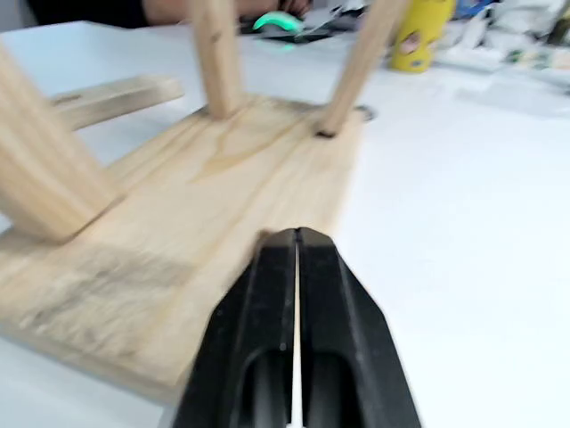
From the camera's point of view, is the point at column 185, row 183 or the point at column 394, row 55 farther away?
the point at column 394, row 55
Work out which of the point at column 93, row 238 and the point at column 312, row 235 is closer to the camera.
the point at column 312, row 235
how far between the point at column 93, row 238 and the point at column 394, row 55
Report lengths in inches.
21.1 inches
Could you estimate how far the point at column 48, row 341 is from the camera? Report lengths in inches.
4.0 inches
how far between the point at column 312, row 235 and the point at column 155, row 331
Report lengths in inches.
2.8 inches
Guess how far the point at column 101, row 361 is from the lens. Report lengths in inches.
3.9 inches
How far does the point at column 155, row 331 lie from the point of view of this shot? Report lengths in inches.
4.1 inches
